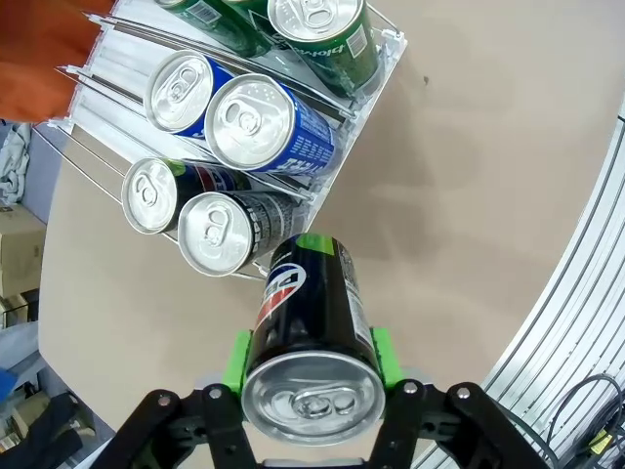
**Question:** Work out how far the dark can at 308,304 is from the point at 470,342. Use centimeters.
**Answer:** 24.2cm

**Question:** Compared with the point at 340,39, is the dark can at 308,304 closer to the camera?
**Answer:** Yep

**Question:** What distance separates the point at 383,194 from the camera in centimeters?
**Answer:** 30.4cm

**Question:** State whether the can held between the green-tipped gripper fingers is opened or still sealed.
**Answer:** The can in the gripper is still sealed, with its pull tab in place.

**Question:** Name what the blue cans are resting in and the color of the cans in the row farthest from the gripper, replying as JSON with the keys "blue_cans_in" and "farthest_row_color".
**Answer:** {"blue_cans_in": "wire rack", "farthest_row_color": "green"}

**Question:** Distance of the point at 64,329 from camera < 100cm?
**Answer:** Yep

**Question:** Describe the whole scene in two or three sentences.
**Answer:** A black gripper with green fingertips holds a dark beverage can above a tan tabletop. Beyond it, a wire rack holds more cans, including green, blue and dark ones. Boxes and other clutter are visible off the table at the left, and ridged metallic strips and cables are at the right.

